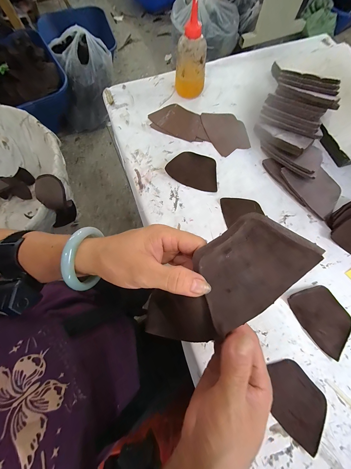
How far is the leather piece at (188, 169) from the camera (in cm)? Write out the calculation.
Endpoints: (165, 167), (216, 182)
Physical span ≈ 10.7 cm
Apparent span = √((216 - 165)² + (182 - 167)²) = 53 px
Focal length ≈ 190 px
Depth = focal length · physical span / apparent span = 190 · 10.7 / 53 = 38.4 cm
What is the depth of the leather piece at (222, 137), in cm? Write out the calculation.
Endpoints: (209, 113), (226, 157)
Physical span ≈ 10.2 cm
Apparent span = √((226 - 209)² + (157 - 113)²) = 47 px
Depth = focal length · physical span / apparent span = 190 · 10.2 / 47 = 41.2 cm
